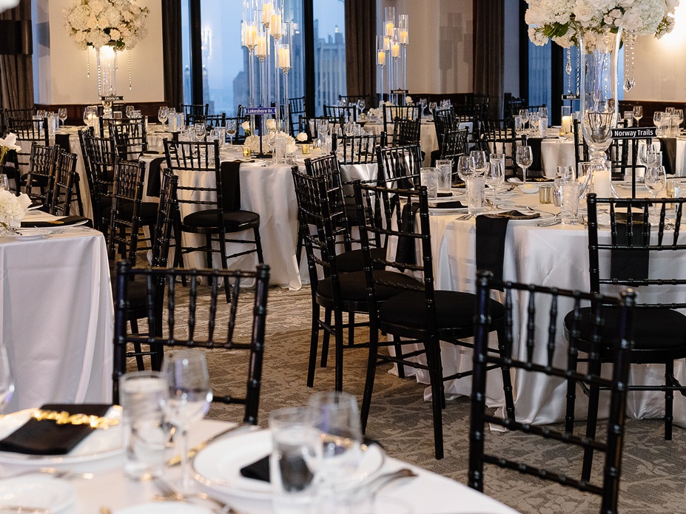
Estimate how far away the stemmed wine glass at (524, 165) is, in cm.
881.2
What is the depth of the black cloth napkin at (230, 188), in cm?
767.2
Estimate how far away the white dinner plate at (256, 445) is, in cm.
186.8
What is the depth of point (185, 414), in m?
1.794
